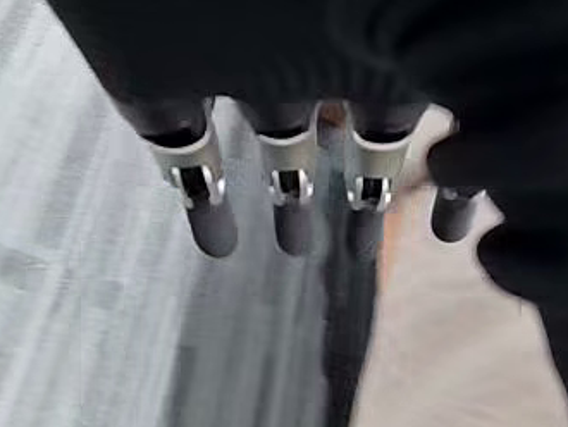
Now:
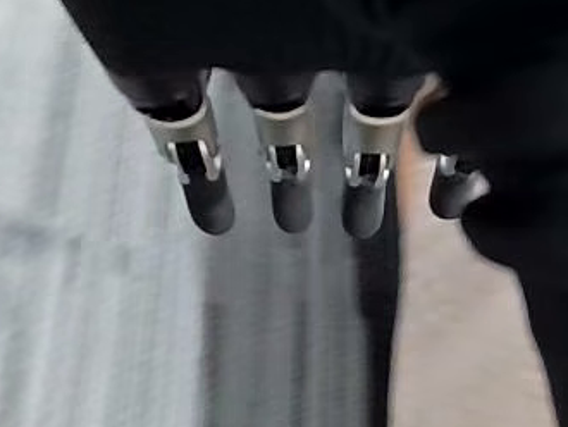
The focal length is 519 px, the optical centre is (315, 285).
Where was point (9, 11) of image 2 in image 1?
[48, 62]
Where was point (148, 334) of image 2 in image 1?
[122, 372]
